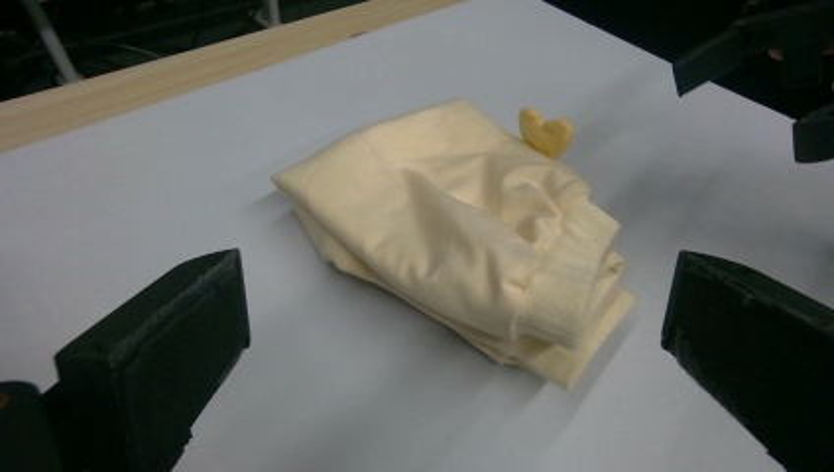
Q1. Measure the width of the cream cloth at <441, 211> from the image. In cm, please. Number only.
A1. 20.1

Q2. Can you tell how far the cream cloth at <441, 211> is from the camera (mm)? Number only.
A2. 234

